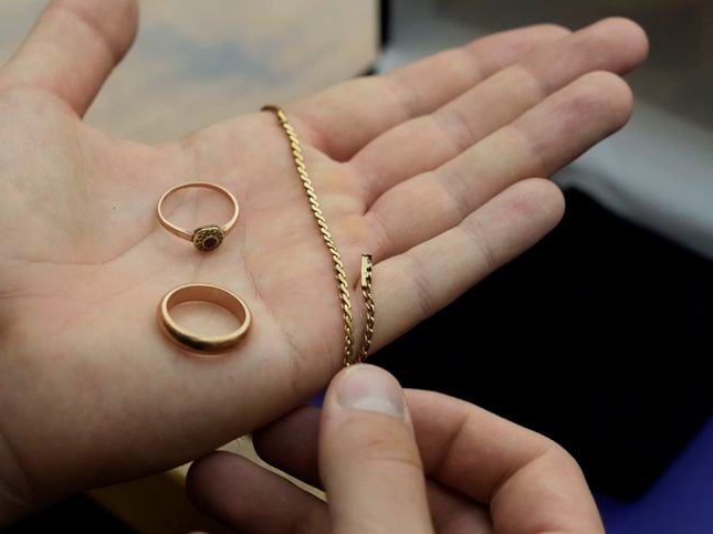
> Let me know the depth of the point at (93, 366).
Somewhere near 31.8 centimeters.
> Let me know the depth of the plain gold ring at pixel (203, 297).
Somewhere near 34.3 centimeters.
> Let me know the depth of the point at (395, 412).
Somewhere near 29.3 centimeters.
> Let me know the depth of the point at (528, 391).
Somewhere near 38.7 centimeters.
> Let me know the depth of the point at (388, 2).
Somewhere near 46.4 centimeters.
